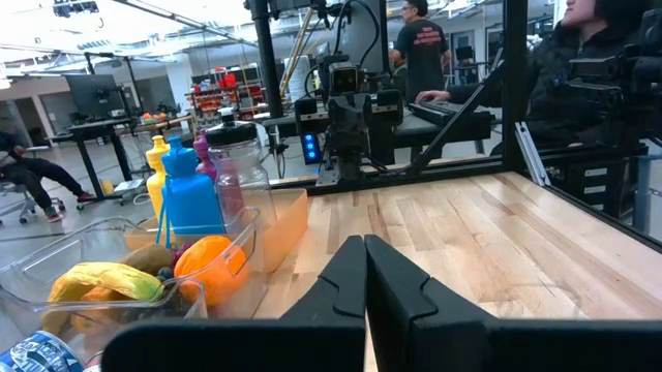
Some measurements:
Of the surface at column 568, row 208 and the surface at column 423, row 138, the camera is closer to the surface at column 568, row 208.
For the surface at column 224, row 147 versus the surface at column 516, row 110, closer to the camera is the surface at column 224, row 147.
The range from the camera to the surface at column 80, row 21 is 433 centimetres.
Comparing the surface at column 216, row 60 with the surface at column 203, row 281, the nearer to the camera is the surface at column 203, row 281.
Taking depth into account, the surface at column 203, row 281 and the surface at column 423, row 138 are 87 centimetres apart.
